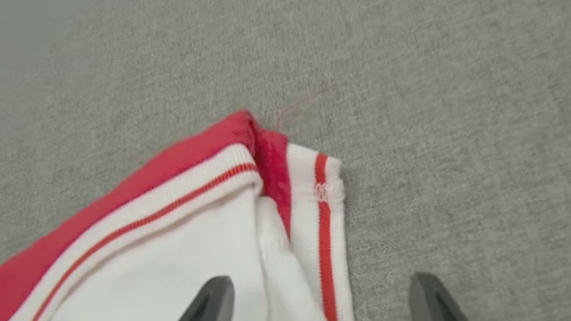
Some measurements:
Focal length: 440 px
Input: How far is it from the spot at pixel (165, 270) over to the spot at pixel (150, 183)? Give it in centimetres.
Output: Around 2.8 centimetres, point to point.
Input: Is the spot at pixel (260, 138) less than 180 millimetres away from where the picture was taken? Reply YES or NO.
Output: YES.
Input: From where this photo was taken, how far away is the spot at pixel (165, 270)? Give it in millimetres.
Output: It's about 120 millimetres away.
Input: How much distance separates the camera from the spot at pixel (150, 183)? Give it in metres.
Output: Roughly 0.135 metres from the viewpoint.
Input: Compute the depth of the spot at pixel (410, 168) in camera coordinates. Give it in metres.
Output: About 0.120 metres from the camera.
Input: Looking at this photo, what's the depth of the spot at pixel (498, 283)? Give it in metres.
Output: Around 0.095 metres.
